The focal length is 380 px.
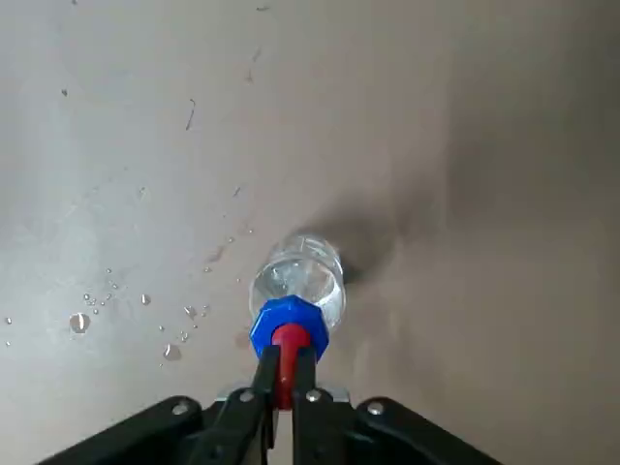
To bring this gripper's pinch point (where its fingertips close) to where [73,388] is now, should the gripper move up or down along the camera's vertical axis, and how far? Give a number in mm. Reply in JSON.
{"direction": "down", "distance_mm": 71}

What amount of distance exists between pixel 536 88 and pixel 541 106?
0.039ft

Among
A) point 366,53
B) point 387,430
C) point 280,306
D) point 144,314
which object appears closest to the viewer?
point 387,430

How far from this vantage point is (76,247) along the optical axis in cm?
27.5

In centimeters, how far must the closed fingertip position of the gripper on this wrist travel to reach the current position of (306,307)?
2.7

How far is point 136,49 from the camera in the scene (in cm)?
24.4

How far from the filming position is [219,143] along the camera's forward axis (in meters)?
0.257

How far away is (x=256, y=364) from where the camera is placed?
29.4 cm

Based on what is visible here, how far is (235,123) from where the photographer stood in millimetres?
253

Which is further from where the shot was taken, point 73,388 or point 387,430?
point 73,388

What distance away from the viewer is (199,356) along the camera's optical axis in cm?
29.3

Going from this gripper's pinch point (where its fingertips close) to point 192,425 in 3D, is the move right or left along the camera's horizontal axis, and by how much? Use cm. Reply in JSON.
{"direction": "left", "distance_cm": 2.3}

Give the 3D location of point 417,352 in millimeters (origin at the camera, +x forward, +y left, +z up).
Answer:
(289, -82, -91)

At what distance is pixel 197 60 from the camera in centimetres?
24.5

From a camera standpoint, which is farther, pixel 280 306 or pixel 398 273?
pixel 398 273

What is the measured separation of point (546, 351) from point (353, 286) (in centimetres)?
16.0

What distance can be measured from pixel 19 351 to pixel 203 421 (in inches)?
11.04

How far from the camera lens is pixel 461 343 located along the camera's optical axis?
0.942ft

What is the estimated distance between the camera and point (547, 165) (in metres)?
0.256

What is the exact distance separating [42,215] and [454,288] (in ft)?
1.006

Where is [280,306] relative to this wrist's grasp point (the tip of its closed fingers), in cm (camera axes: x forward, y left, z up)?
(1.5, 0.5, 2.2)

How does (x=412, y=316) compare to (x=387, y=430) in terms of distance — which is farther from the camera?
(x=412, y=316)

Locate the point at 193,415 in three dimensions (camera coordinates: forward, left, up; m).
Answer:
(0.103, 0.033, -0.050)

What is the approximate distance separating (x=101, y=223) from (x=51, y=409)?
6.62 inches

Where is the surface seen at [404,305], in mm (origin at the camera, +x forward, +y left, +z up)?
(281, -70, -54)

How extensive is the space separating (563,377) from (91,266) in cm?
37.3

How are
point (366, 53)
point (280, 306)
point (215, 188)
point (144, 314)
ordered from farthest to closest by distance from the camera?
1. point (144, 314)
2. point (215, 188)
3. point (366, 53)
4. point (280, 306)
